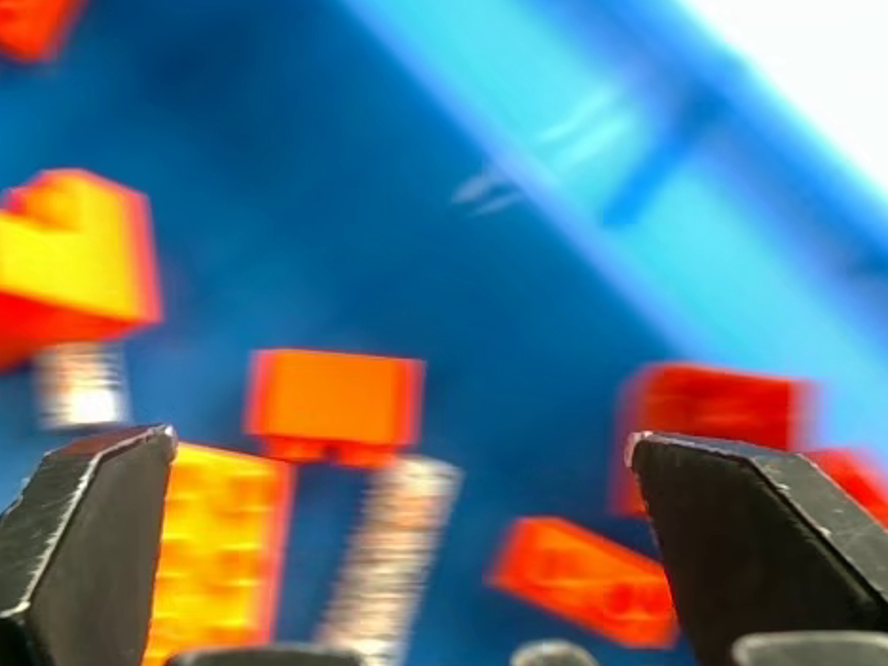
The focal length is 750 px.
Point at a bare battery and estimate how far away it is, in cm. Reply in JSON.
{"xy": [389, 560], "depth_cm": 14.9}
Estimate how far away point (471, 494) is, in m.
0.15
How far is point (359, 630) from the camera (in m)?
0.15
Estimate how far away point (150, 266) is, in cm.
16.2
